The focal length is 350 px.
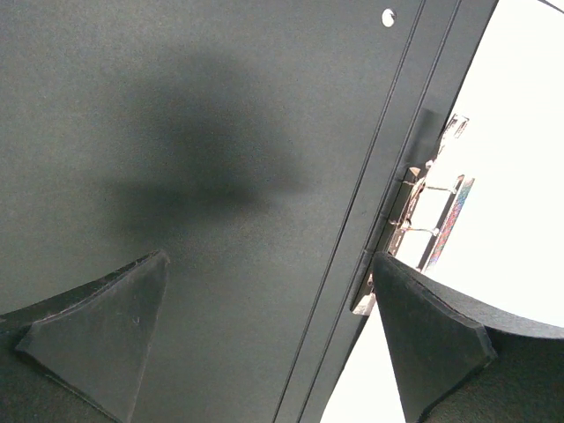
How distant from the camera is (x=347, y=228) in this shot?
7.89 inches

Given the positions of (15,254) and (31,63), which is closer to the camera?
(31,63)

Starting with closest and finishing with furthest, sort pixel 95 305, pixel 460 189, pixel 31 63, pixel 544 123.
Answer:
pixel 95 305
pixel 31 63
pixel 460 189
pixel 544 123

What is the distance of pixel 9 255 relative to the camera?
0.507ft

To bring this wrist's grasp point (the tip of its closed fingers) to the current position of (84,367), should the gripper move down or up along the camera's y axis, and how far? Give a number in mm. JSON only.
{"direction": "down", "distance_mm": 20}

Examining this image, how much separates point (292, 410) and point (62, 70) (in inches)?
9.46

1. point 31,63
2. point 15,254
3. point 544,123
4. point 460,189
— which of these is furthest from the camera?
point 544,123

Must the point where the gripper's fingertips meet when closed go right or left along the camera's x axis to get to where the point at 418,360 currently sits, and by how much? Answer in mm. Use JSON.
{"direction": "right", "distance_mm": 45}

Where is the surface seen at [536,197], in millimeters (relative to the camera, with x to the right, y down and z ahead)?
(172, -12, 234)

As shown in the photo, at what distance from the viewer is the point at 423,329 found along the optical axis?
95mm

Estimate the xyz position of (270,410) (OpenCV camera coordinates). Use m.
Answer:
(-0.010, 0.134, 0.236)

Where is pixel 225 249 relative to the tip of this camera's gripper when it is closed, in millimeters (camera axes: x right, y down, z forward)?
(-25, -1, 34)

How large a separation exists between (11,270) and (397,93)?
0.678ft

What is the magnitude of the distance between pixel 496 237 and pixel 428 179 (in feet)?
0.276

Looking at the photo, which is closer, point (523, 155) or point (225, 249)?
point (225, 249)

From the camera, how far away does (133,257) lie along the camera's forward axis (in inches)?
6.75

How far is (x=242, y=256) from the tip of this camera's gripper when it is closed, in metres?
0.042

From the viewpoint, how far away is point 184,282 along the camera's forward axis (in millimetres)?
184

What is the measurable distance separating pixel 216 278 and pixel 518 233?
21.1 cm

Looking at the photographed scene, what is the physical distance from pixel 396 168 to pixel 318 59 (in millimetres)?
74

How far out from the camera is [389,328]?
0.125 meters

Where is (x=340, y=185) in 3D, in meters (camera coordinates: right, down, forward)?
(0.030, -0.016, 0.189)

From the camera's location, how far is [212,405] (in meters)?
0.220

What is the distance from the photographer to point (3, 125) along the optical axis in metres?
0.137

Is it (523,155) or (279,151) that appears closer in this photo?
(279,151)

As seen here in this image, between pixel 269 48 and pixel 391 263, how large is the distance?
10.7cm

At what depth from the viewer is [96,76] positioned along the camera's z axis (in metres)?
0.140
